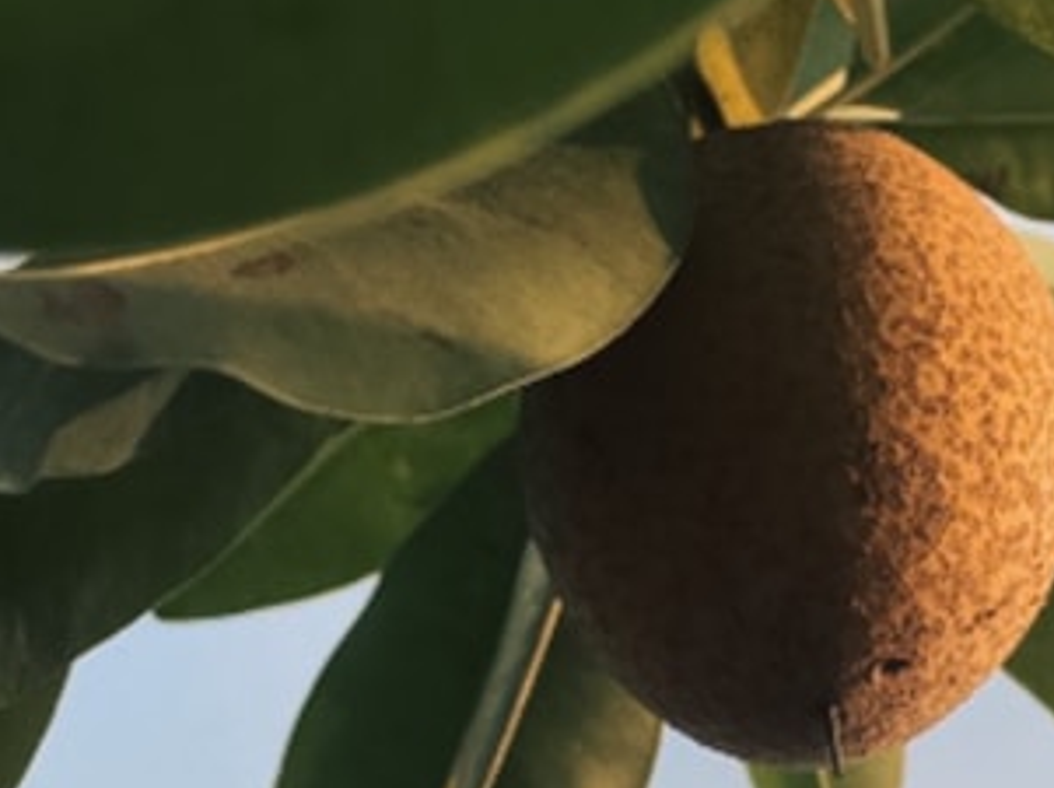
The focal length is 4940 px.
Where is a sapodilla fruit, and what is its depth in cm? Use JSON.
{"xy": [817, 453], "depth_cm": 52.0}
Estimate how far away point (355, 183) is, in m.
0.34
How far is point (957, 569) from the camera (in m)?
0.53
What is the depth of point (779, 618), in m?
0.52
